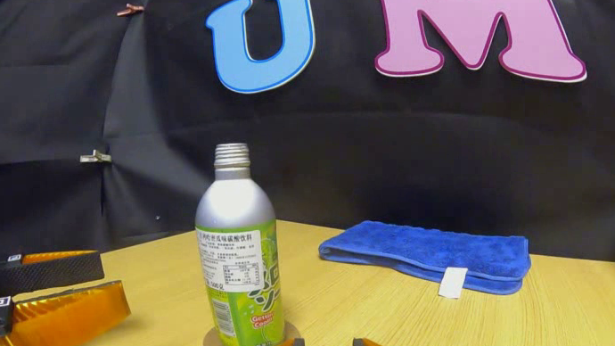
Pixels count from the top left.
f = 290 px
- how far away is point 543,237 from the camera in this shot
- 36.1 cm
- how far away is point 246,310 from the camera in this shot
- 18.3 cm
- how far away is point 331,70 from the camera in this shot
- 54.3 cm
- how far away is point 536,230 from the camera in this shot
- 36.9 cm
